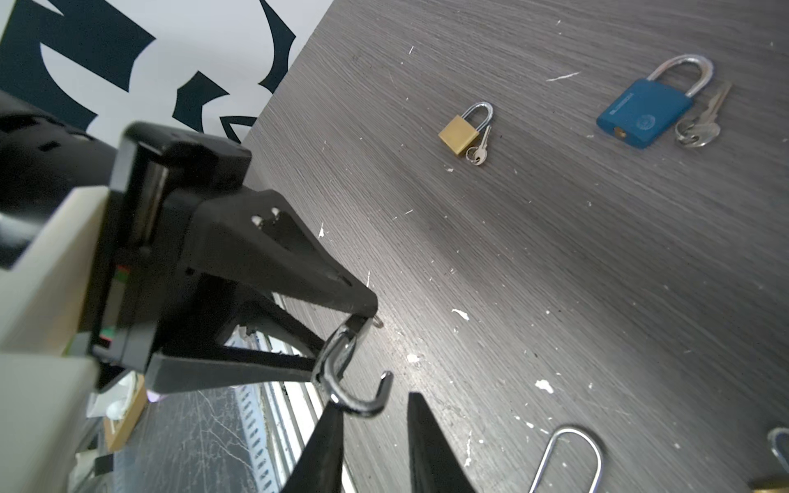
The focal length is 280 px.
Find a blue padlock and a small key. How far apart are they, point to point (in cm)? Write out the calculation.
Blue padlock: at (650, 105), depth: about 19.2 cm
Small key: at (478, 153), depth: about 26.6 cm
Difference across the image: about 9.3 cm
Depth difference = 26.6 - 19.2 = 7.4 cm
Distance = sqrt(difference across the image^2 + depth difference^2) = sqrt(9.3^2 + 7.4^2) = 11.9 cm
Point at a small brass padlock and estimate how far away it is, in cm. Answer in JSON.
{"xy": [458, 134], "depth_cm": 27.5}
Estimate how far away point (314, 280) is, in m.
0.113
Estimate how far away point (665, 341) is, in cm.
17.2
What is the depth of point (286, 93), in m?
0.495
